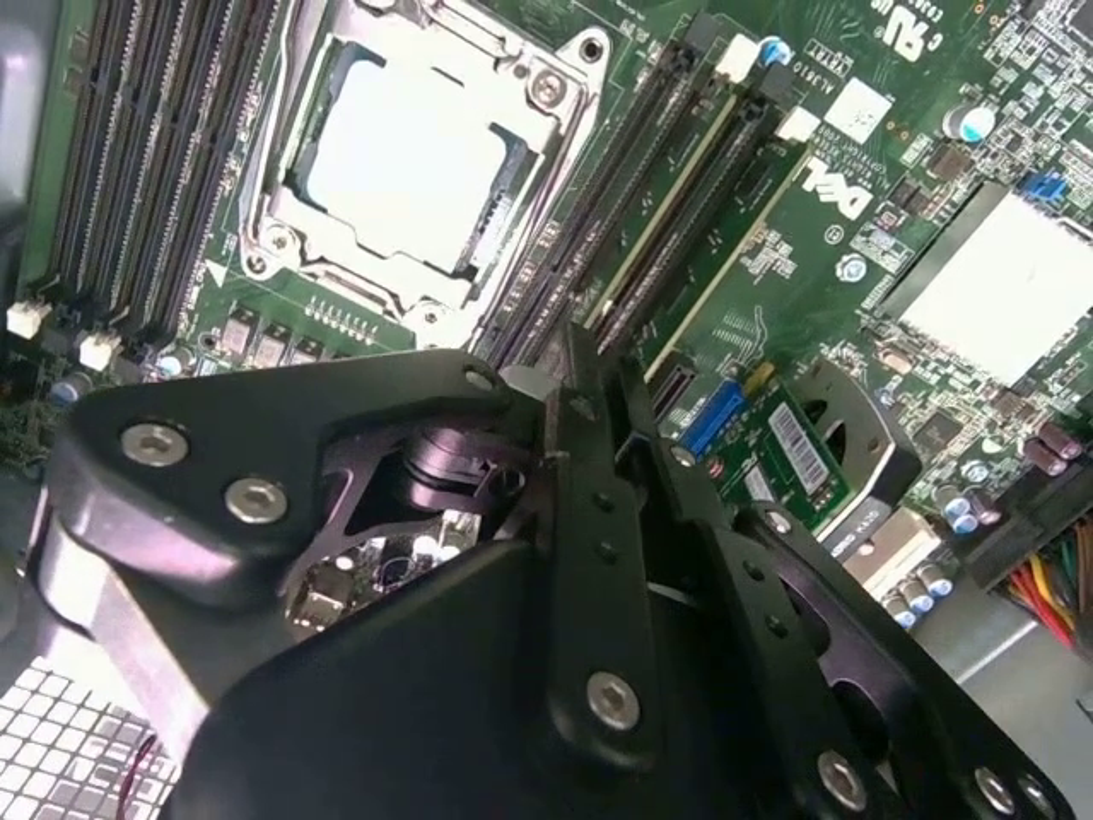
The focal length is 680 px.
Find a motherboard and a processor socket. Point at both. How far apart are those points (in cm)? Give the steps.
Motherboard: pixel (817, 209), depth ≈ 18.4 cm
Processor socket: pixel (438, 128), depth ≈ 16.9 cm
Difference in the image plane ≈ 10.2 cm
Depth difference = 18.4 - 16.9 = 1.5 cm
Total distance = √(difference in the image plane² + depth difference²) = √(10.2² + 1.5²) = 10.3 cm
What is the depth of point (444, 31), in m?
0.160
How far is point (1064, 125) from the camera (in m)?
0.172
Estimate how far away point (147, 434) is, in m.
0.073
